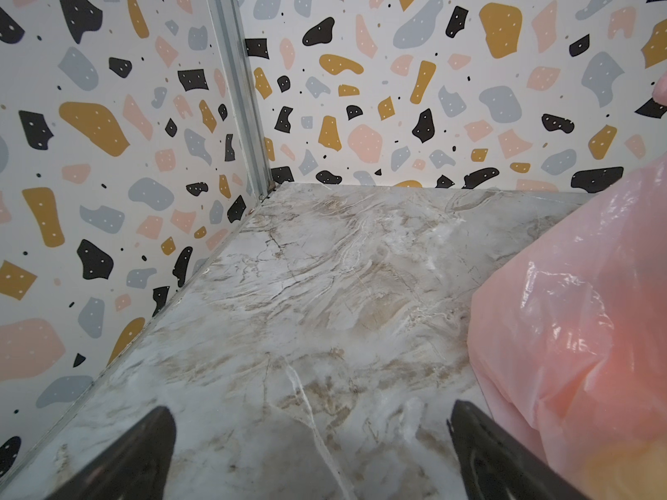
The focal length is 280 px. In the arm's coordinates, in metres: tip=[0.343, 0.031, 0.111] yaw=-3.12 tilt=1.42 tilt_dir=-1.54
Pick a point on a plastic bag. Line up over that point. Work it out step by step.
Plastic bag: pixel (595, 323)
Going straight down, the gripper lands: below the image
Offset right in the image: about 0.146 m
Offset up in the image: about 0.053 m
Image right, in the arm's axes = (cos(yaw), sin(yaw)) = (cos(-3.12), sin(-3.12)) = (-1.000, -0.022)
Image up, in the arm's axes = (-sin(yaw), cos(yaw)) = (0.022, -1.000)
Move = offset right * image right + offset up * image up = 0.146 * (-1.000, -0.022) + 0.053 * (0.022, -1.000) = (-0.145, -0.056) m
Goal = tip + move = (0.343, 0.031) + (-0.145, -0.056) = (0.198, -0.025) m
Length of the move = sqrt((-0.145)^2 + (-0.056)^2) = 0.155 m
Already lined up (within 0.02 m)? 0.155 >= 0.02, so no
